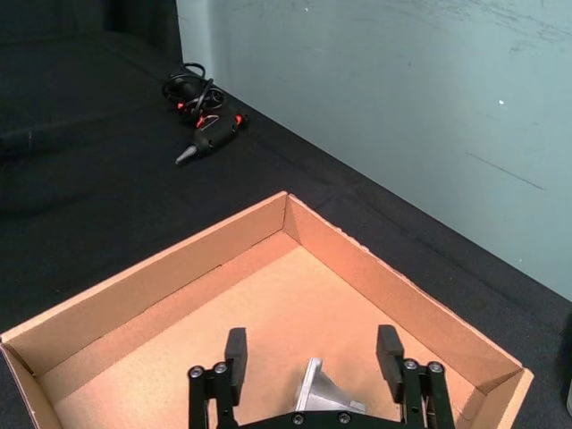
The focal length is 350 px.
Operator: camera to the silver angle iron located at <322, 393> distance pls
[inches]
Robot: It's 7.6 inches away.
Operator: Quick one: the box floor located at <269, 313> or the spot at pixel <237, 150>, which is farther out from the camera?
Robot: It's the spot at pixel <237, 150>.
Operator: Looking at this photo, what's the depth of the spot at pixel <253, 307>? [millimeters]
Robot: I'd say 246 millimeters.
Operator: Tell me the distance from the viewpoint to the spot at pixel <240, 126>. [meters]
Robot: Somewhere near 0.433 meters.
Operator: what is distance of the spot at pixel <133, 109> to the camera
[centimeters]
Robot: Roughly 43.4 centimeters from the viewpoint.
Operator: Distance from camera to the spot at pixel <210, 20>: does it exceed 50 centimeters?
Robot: yep
